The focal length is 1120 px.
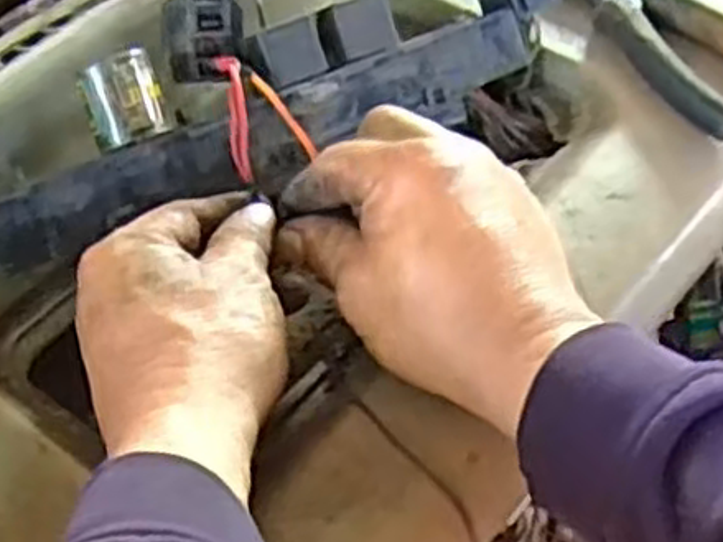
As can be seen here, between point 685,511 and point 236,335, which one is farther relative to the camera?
point 236,335

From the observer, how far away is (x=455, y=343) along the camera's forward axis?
389 mm

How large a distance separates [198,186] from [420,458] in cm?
14.8

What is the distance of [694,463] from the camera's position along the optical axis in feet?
1.083

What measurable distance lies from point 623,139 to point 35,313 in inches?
10.66

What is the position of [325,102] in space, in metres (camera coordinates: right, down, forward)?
(-0.016, -0.073, 0.493)

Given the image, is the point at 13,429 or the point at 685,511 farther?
the point at 13,429

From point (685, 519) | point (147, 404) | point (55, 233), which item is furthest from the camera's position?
point (55, 233)

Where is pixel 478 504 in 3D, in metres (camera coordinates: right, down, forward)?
(0.043, 0.086, 0.411)

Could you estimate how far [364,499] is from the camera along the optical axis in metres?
0.402

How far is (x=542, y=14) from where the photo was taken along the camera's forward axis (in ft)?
1.831

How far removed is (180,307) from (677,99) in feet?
0.856

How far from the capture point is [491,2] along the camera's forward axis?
54.5 cm

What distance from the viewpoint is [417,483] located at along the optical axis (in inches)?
15.95

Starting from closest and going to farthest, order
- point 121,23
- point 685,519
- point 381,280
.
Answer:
point 685,519 → point 381,280 → point 121,23

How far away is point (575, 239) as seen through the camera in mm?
473

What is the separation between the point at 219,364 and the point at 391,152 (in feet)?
0.335

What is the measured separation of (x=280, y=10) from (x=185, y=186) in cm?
13.4

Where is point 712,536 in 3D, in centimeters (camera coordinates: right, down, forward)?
(9.8, 7.5, 31.5)

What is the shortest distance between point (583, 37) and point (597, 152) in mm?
73

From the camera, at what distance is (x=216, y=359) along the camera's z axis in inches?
14.80

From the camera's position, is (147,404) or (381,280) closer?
(147,404)

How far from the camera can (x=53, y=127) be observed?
19.34 inches
